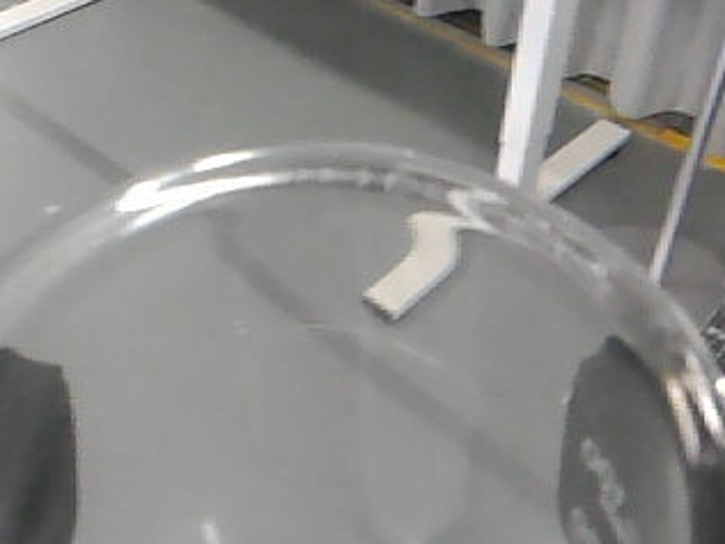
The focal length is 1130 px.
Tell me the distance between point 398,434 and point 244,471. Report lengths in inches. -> 0.7
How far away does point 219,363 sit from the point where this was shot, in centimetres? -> 12.3
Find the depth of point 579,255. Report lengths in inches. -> 4.1
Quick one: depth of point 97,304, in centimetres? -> 11.0
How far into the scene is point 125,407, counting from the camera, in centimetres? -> 12.0
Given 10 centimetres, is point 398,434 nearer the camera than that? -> No.
